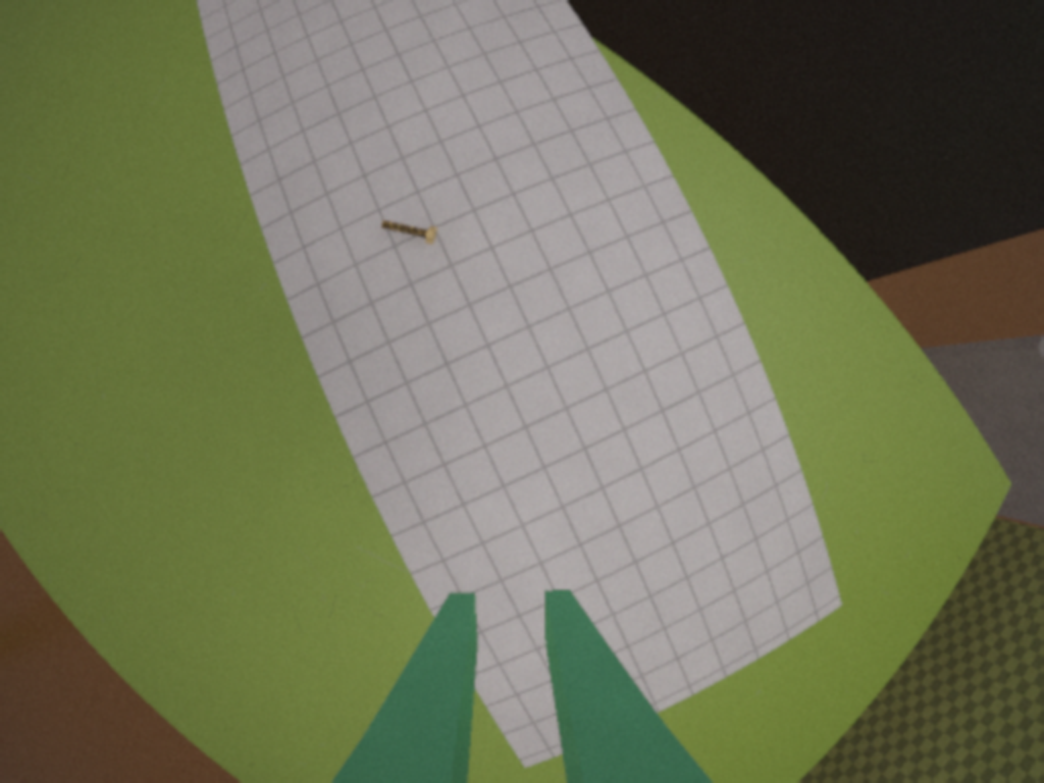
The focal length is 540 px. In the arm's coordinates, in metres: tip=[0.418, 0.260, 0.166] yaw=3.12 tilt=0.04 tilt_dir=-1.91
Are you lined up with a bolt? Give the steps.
Bolt: at (412, 231)
Spot straight below the gripper: (502, 498)
Error right in the image ≈ -0.042 m
Error up in the image ≈ 0.135 m
Image right, in the arm's axes = (cos(yaw), sin(yaw)) = (cos(3.12), sin(3.12)) = (-1.000, 0.022)
Image up, in the arm's axes = (-sin(yaw), cos(yaw)) = (-0.022, -1.000)
Move = error right * image right + error up * image up = -0.042 * (-1.000, 0.022) + 0.135 * (-0.022, -1.000) = (0.039, -0.136) m
Target = tip + move = (0.418, 0.260) + (0.039, -0.136) = (0.457, 0.124) m
Length of the move = sqrt(0.039^2 + (-0.136)^2) = 0.141 m
Lined up (within 0.02 m)? 0.141 >= 0.02, so no
